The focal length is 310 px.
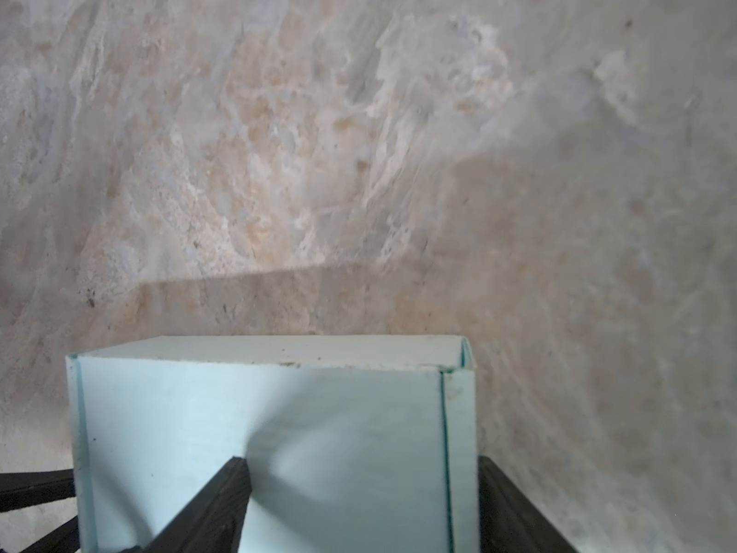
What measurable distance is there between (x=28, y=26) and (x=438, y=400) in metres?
0.31

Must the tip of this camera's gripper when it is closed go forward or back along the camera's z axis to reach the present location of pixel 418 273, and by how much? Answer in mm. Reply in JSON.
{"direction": "forward", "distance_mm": 26}

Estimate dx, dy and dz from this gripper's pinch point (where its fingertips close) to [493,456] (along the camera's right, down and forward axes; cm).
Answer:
(5.0, 0.3, 1.7)

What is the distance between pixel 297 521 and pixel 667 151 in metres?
0.14

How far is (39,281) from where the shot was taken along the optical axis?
0.19 m

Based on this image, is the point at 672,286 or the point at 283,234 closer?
the point at 672,286

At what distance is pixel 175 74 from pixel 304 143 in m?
0.08

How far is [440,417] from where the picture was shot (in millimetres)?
74

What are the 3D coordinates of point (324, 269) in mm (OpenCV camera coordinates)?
(-19, -2, 128)

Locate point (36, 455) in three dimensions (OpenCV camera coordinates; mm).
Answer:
(-232, 116, 195)

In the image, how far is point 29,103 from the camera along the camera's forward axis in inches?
7.57

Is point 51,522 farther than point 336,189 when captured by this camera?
Yes

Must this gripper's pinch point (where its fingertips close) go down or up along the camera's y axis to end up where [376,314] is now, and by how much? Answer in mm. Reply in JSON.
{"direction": "up", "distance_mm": 42}

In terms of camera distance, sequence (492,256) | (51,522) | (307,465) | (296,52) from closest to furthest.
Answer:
(307,465) < (492,256) < (296,52) < (51,522)

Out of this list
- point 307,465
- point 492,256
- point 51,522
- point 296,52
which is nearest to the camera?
point 307,465

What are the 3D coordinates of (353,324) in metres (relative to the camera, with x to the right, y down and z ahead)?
(-0.007, 0.019, 0.124)

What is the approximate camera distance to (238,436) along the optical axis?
9.1 centimetres

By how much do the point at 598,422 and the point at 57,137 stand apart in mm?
300

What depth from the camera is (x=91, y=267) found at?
17.5 cm

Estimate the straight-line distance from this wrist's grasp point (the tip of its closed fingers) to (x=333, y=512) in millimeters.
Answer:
11

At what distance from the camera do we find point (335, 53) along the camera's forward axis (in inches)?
5.01

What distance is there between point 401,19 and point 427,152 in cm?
4.6

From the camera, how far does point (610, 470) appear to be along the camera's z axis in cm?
9.7

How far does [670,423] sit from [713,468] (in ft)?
0.05

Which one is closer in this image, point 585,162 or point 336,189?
point 585,162

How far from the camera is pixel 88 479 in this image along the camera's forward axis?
0.11 metres

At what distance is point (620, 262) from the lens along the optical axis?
98 mm
